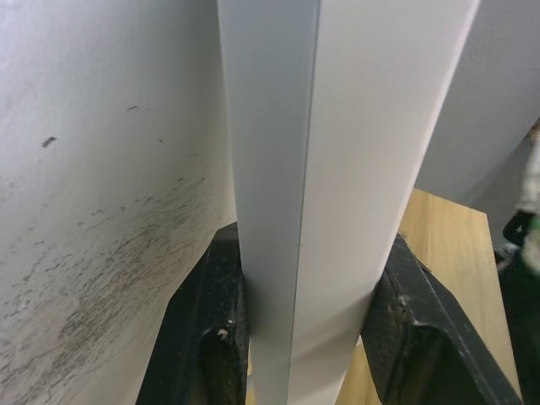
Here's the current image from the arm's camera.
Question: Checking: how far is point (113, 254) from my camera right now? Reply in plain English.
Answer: Measured from the camera, point (113, 254) is 84 mm away.

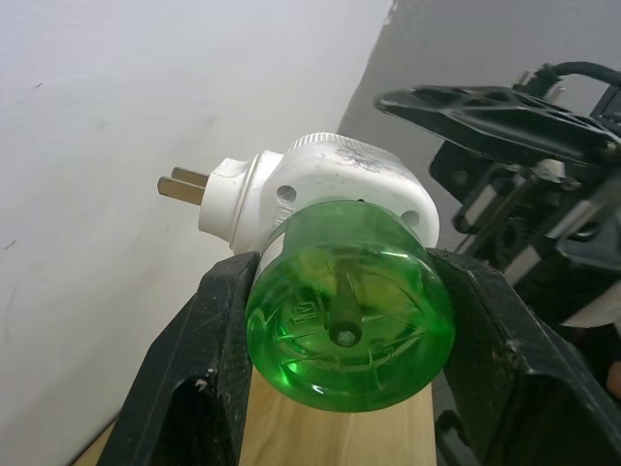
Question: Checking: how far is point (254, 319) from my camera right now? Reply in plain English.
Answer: Measured from the camera, point (254, 319) is 76 mm away.

